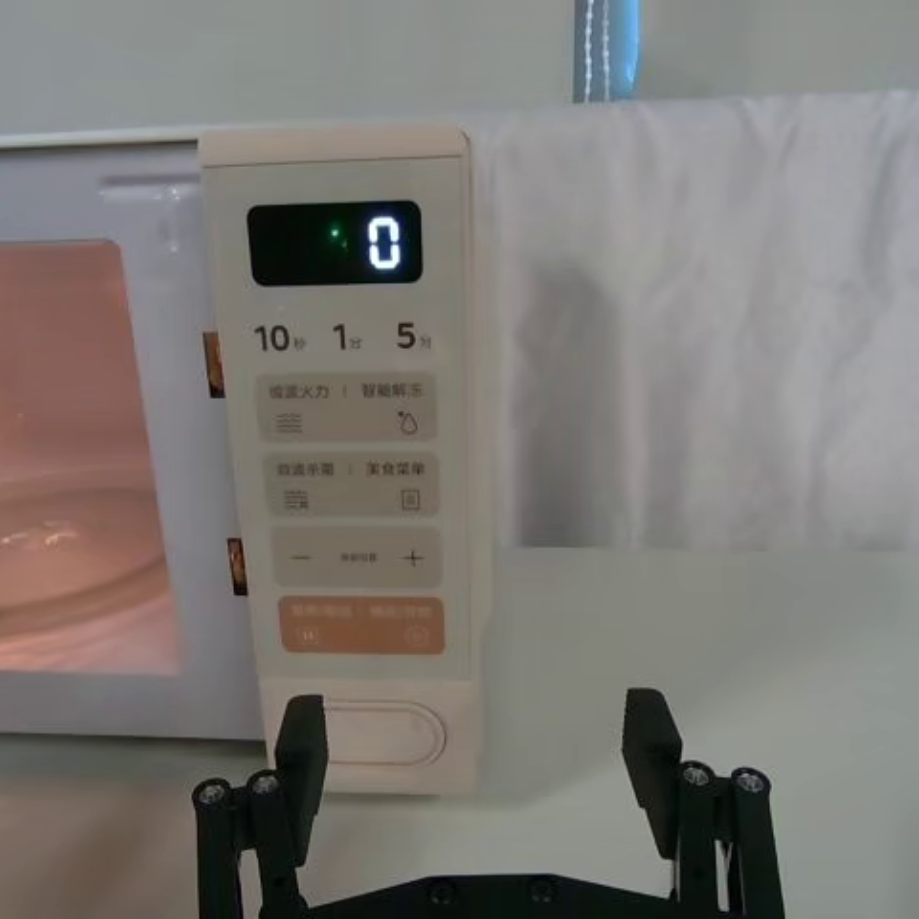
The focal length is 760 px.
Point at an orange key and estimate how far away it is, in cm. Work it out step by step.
Pixel: (362, 627)
Edges: (280, 625), (443, 625)
Apparent span = 443 − 280 = 163 px
Actual span ≈ 5.9 cm
Depth = focal length × actual span ÷ apparent span = 760 × 5.9 ÷ 163 = 27.5 cm
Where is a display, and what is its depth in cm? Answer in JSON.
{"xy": [334, 244], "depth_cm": 22.9}
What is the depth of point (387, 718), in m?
0.28
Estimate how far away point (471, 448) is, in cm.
24.9
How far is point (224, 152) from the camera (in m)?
0.22
